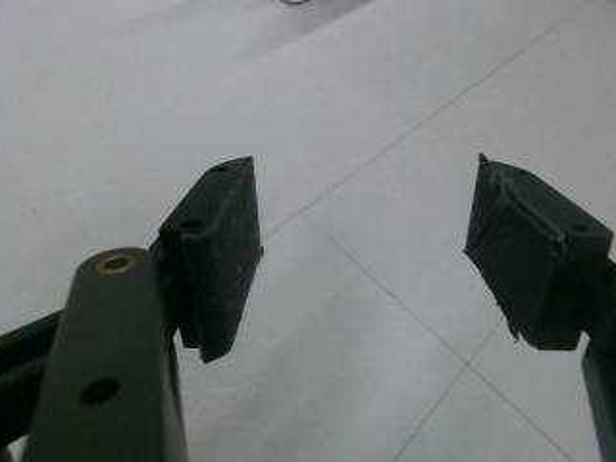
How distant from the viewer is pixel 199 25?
246 mm

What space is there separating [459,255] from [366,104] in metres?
0.10

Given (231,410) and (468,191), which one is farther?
(468,191)

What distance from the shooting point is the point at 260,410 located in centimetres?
13.9

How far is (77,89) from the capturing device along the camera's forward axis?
0.21 meters

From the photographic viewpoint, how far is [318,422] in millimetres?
139

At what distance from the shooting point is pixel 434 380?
0.15 meters

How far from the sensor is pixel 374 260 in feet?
0.57

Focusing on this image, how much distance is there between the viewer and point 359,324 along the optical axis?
0.521 ft

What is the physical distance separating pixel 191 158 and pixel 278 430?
122 mm

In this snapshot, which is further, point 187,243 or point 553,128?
point 553,128

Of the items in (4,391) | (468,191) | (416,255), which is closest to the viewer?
(4,391)

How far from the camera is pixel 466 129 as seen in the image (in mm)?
223

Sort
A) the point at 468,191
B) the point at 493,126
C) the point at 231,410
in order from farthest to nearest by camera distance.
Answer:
the point at 493,126 → the point at 468,191 → the point at 231,410

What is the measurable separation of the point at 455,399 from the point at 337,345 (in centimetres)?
4.6

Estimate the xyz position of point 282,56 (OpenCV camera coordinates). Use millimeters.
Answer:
(-14, -100, 239)

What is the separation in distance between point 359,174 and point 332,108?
1.81 inches

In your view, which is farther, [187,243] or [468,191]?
[468,191]

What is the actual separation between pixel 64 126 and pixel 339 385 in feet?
0.55

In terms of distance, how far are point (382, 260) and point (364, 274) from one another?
0.01m

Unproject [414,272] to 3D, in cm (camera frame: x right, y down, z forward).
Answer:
(4.5, 1.7, 17.4)

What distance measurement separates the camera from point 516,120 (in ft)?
0.76

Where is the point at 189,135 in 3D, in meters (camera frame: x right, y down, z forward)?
(-0.056, -0.045, 0.201)
